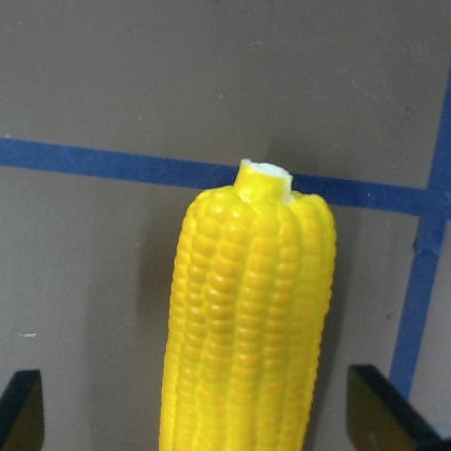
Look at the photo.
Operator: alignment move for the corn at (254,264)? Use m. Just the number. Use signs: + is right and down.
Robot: (0.017, -0.041)
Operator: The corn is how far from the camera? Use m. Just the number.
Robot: 0.143
